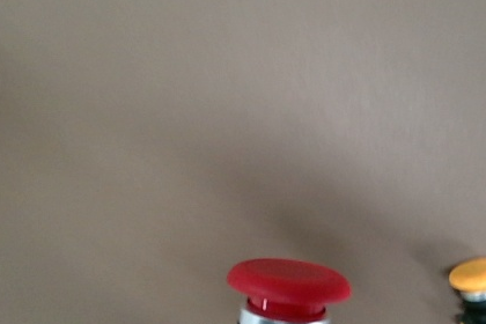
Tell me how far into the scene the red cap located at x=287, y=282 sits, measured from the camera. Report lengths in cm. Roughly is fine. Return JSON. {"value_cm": 14}
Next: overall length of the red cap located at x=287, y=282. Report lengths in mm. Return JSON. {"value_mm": 39}
